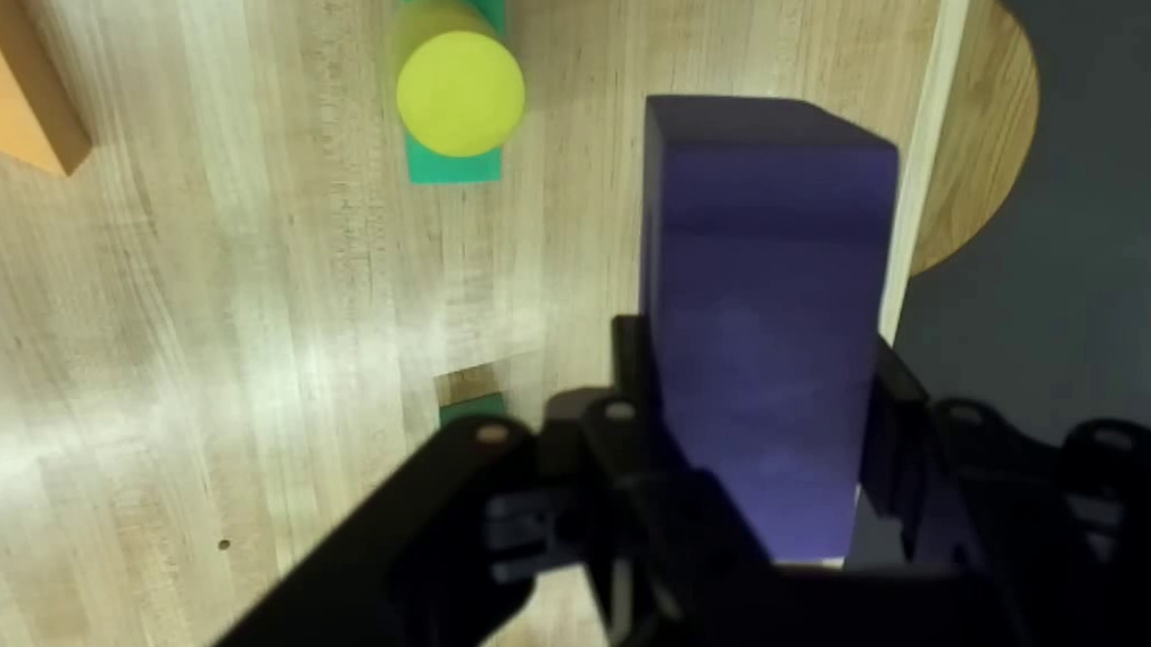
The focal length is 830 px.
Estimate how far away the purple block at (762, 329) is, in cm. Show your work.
Physical size ~ 4.1 cm
Opposite edges: (647, 326), (877, 333)
Apparent size = sqrt((877 - 647)**2 + (333 - 326)**2) = 230 px
Depth = focal length * physical size / apparent size = 830 * 4.1 / 230 = 14.8 cm
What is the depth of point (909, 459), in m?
0.13
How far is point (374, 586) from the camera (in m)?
0.09
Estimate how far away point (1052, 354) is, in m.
2.02
